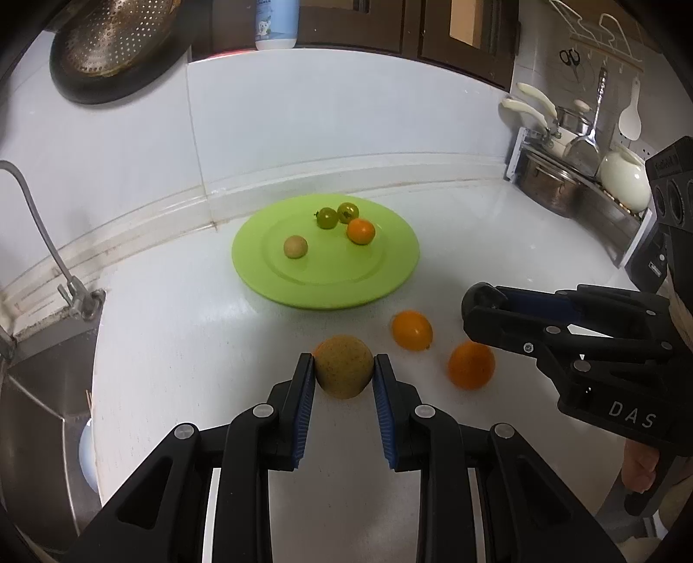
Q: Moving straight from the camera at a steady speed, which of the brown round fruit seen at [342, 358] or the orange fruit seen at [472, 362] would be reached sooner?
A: the brown round fruit
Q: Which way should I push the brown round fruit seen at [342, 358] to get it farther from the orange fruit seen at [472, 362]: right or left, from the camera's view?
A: left
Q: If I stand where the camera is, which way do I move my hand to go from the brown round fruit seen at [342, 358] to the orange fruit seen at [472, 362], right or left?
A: right
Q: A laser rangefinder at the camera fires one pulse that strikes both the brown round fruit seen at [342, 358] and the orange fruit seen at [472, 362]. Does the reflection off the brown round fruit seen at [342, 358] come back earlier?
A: yes
